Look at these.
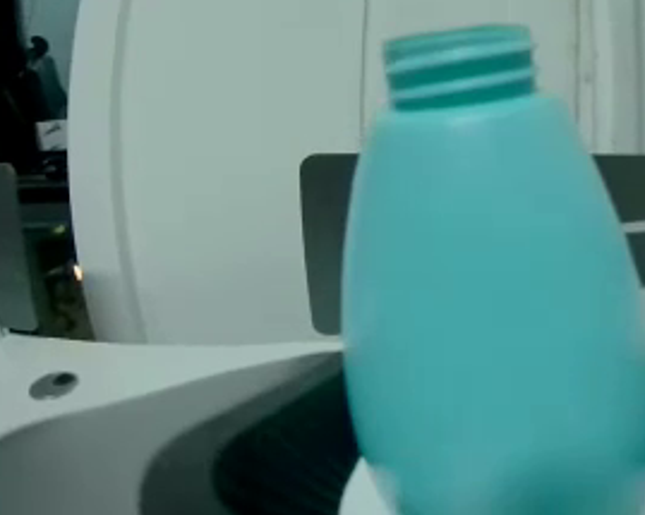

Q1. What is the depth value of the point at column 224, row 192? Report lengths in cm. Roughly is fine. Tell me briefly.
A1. About 70 centimetres from the camera.

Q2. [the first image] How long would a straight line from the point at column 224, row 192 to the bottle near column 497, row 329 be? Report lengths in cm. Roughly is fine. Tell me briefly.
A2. Best guess: 70 centimetres.

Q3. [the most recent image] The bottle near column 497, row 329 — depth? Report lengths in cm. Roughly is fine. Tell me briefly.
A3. Somewhere near 5 centimetres.

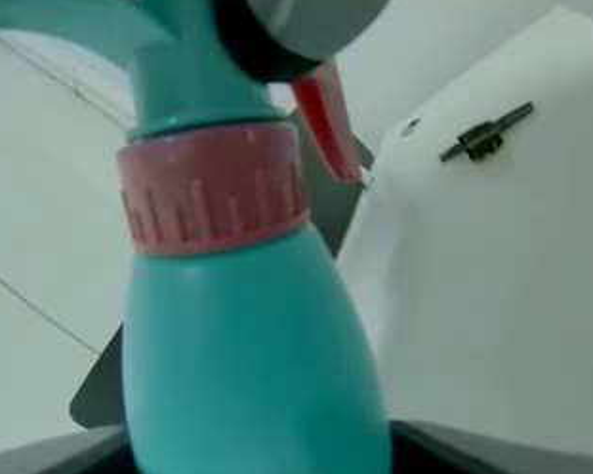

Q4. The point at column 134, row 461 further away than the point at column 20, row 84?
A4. no

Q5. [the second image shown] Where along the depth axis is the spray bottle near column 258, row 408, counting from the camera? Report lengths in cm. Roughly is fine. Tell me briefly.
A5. About 6 centimetres.

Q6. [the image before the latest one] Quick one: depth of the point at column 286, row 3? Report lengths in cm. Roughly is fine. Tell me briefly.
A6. Looks like 60 centimetres.

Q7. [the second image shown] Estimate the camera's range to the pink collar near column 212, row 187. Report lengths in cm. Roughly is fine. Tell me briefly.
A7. Close to 6 centimetres.

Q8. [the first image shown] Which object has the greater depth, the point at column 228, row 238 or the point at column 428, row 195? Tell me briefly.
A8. The point at column 228, row 238 is more distant.

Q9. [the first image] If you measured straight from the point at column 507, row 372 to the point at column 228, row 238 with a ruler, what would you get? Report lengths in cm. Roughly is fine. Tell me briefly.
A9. That's roughly 71 centimetres.

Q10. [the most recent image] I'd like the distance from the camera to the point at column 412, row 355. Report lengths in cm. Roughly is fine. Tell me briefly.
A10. Roughly 27 centimetres from the viewpoint.

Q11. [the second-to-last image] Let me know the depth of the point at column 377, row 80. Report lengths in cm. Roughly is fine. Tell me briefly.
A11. Approximately 63 centimetres.

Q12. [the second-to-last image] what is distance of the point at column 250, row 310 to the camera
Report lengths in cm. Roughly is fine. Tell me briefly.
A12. I'd estimate 76 centimetres.

